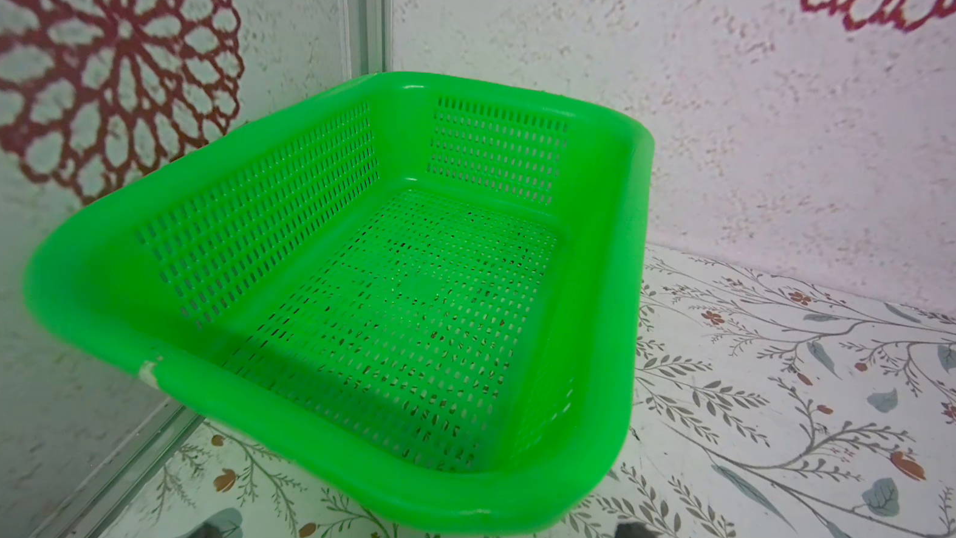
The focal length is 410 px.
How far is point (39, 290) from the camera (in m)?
0.165
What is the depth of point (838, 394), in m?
0.269
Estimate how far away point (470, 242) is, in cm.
36.0
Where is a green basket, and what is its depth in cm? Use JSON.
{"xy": [368, 279], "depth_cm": 32.2}
